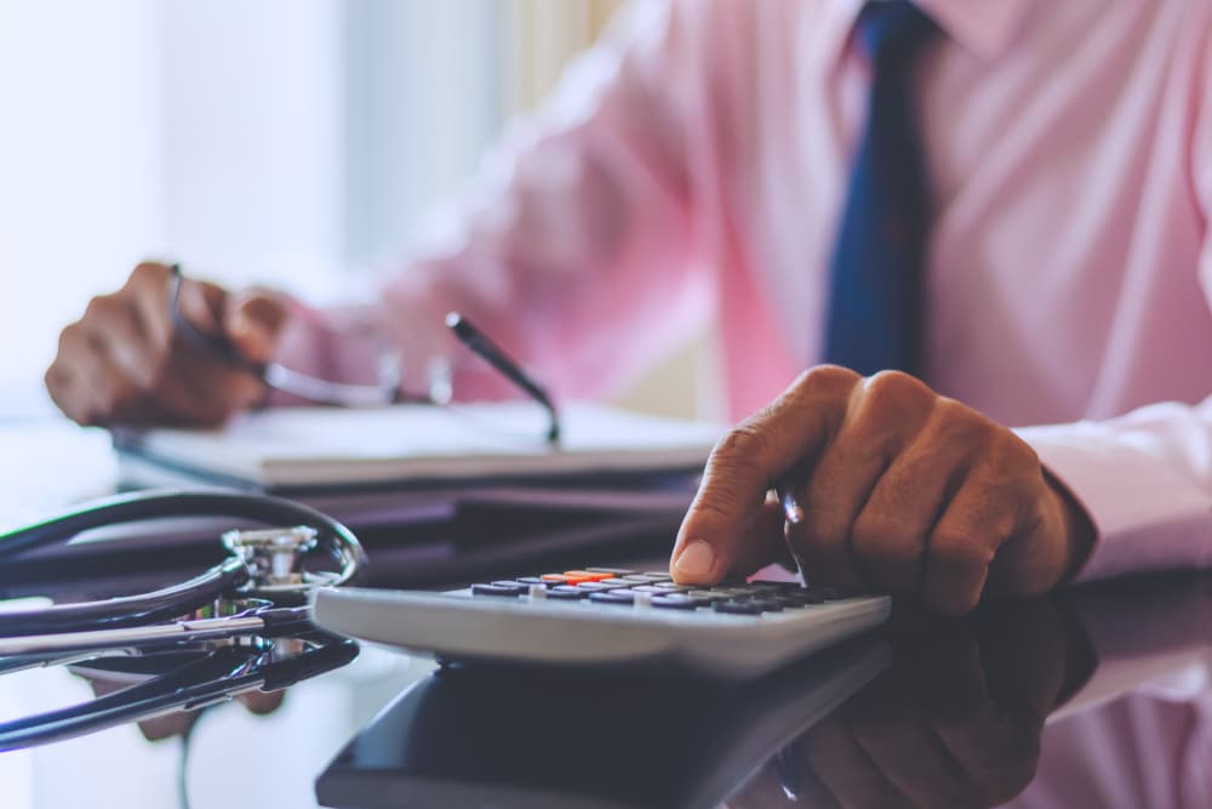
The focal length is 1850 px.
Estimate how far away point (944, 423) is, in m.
0.584
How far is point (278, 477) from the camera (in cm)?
69.6
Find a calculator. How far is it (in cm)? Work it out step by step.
Pixel: (607, 621)
Opposite edges: (312, 611), (879, 621)
Span in pixels = √((879 - 312)² + (621 - 611)²) = 567 px
Physical span ≈ 14.4 cm
Distance = focal length · physical span / span in pixels = 1850 · 14.4 / 567 = 47.0 cm
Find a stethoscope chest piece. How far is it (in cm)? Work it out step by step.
Pixel: (274, 553)
Opposite edges: (223, 545), (315, 574)
Span in pixels = √((315 - 223)² + (574 - 545)²) = 96 px
Physical span ≈ 3.0 cm
Distance = focal length · physical span / span in pixels = 1850 · 3.0 / 96 = 57.8 cm
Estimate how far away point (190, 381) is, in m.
0.911
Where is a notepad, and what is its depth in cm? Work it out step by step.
Pixel: (421, 445)
Opposite edges: (120, 450), (721, 431)
Span in pixels = √((721 - 120)² + (450 - 431)²) = 601 px
Physical span ≈ 25.6 cm
Distance = focal length · physical span / span in pixels = 1850 · 25.6 / 601 = 78.8 cm
